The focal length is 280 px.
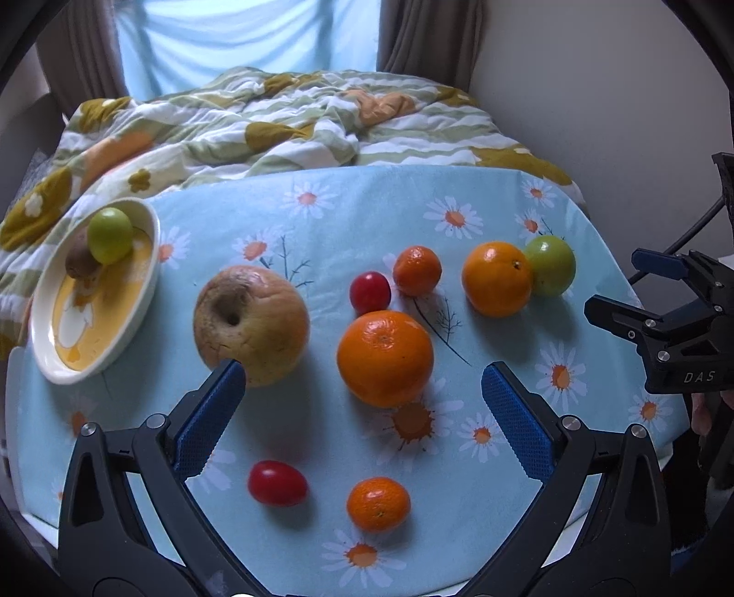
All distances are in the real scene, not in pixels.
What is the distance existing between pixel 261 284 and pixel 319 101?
82.8cm

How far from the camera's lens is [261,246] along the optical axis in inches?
9.10

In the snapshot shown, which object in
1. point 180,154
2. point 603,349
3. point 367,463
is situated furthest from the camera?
point 180,154

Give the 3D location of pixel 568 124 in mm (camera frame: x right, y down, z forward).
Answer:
(627, -482, 605)

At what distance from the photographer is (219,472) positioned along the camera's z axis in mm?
134

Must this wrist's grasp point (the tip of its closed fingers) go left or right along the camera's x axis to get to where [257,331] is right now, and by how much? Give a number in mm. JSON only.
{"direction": "left", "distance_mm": 53}

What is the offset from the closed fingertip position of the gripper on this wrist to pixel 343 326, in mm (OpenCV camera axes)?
(-15, -2, 69)

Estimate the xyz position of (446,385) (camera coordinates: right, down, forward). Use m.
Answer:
(0.056, 0.073, 0.181)

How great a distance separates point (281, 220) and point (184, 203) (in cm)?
12.4

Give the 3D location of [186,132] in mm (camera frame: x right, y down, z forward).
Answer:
(-524, -432, 621)

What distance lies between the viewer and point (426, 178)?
0.299 metres

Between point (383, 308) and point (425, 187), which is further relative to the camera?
point (425, 187)

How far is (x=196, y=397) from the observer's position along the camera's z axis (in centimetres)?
7.6

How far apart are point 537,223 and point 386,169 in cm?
18.6

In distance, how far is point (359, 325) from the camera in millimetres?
160

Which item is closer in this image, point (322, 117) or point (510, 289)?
point (510, 289)

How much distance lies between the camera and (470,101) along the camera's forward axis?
0.861 metres

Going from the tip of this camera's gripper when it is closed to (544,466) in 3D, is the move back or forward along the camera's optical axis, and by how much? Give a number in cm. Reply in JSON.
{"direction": "back", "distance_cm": 7.5}

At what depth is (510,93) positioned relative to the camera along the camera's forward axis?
2.658 ft

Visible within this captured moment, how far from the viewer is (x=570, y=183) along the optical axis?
18.15 inches

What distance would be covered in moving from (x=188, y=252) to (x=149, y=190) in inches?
19.63

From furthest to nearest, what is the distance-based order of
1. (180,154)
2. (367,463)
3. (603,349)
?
(180,154)
(603,349)
(367,463)

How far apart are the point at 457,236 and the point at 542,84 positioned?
892 mm

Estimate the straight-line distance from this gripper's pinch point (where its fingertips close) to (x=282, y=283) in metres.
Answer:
0.060

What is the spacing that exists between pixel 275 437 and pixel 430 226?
0.219 meters

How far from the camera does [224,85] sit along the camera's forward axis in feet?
2.617
